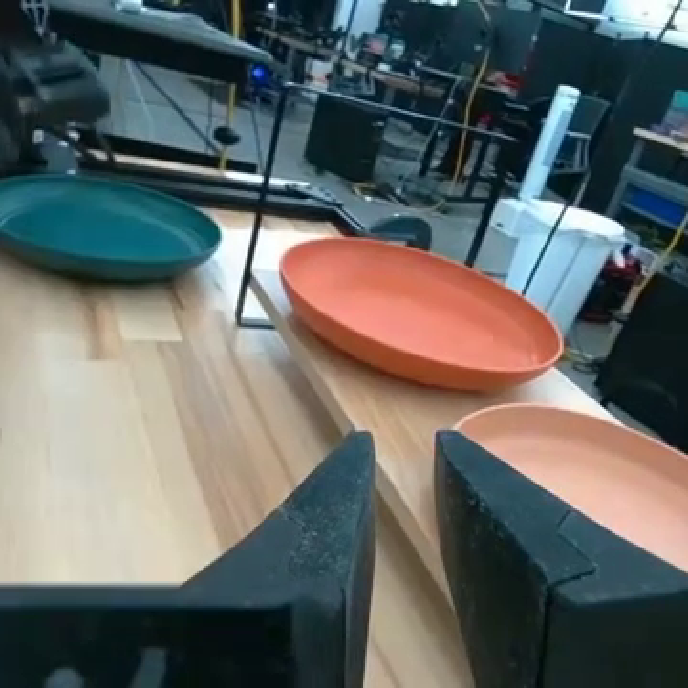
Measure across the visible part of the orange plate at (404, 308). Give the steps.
Real size ≈ 18.7 cm
Opposite edges: (282, 271), (554, 361)
Apparent size = sqrt((554 - 282)^2 + (361 - 271)^2) = 287 px
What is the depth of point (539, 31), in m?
4.142
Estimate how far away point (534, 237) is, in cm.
273.6
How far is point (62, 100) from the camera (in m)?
0.302
